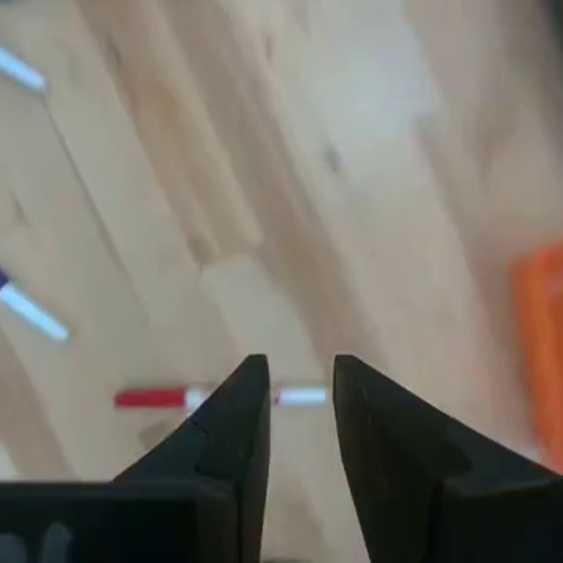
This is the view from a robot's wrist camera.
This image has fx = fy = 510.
Which direction, right or left, do you sweep the pink-and-white marker at (16, 68) to get it farther from the gripper, as the camera sees it? -> Left.
If the arm reached for the image centre instead of the pink-and-white marker at (16, 68), which way would it need to shift to reach the pink-and-white marker at (16, 68), right or left? -> Left.
